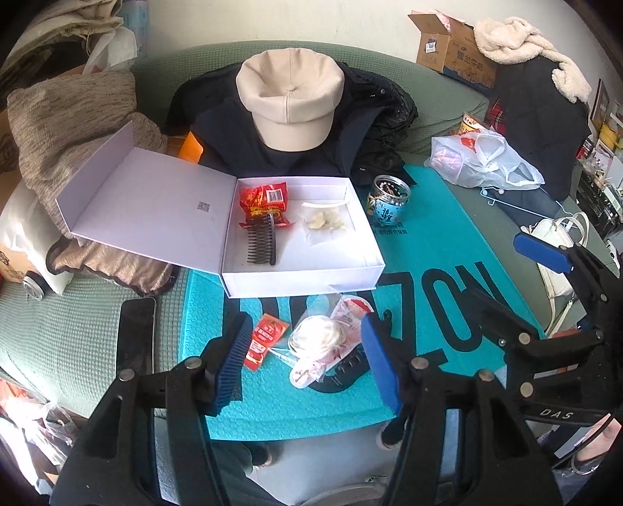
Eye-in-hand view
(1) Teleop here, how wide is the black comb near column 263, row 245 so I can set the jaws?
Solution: 2 inches
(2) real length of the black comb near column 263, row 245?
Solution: 4 inches
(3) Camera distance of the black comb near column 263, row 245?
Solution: 17 inches
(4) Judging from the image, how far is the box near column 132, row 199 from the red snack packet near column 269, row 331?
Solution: 12 inches
